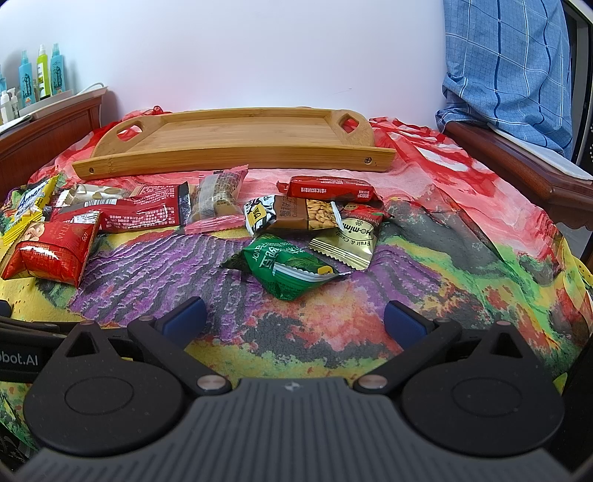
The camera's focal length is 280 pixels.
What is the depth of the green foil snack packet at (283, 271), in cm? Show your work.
Physical size ≈ 3.0 cm
Endpoints: (272, 294), (296, 246)
Size in the image = √((296 - 272)² + (294 - 246)²) = 54 px
Distance from the camera = focal length × physical size / size in the image = 280 × 3.0 / 54 = 15.6 cm
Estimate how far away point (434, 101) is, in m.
0.626
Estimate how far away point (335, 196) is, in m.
0.218
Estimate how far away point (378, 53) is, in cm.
56.9
